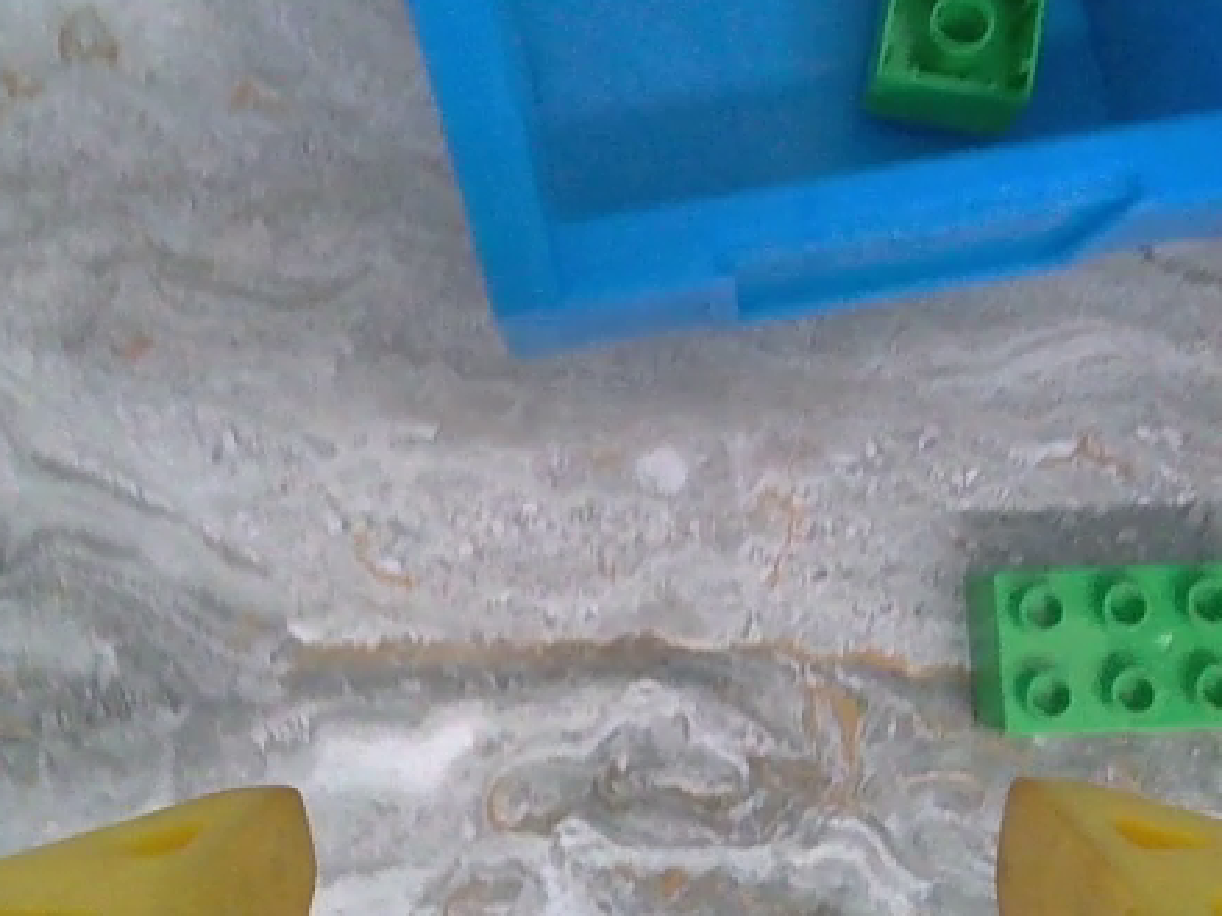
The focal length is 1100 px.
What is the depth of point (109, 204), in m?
0.246
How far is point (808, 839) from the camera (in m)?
0.222
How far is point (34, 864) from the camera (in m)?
0.075
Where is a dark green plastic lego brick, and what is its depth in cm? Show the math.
Location: (1117, 647)
Edges: (1147, 565), (1153, 727)
Span in pixels = √((1153 - 1147)² + (727 - 565)²) = 162 px
Physical span ≈ 3.1 cm
Distance = focal length × physical span / span in pixels = 1100 × 3.1 / 162 = 21.0 cm
